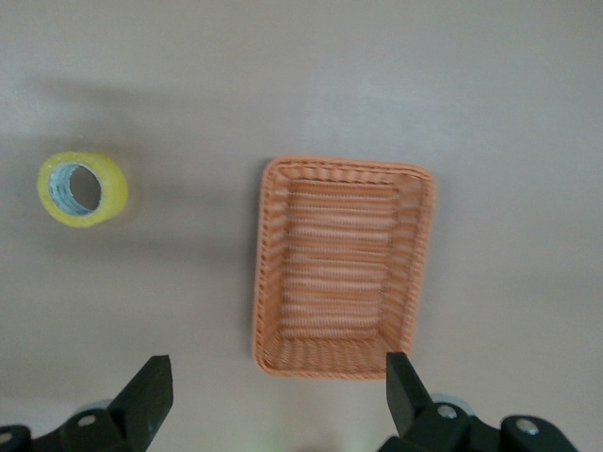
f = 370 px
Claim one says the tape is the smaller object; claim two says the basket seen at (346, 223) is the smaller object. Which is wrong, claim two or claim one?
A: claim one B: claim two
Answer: B
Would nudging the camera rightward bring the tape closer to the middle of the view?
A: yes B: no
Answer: B
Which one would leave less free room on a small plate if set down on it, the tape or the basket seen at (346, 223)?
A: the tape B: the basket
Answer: B
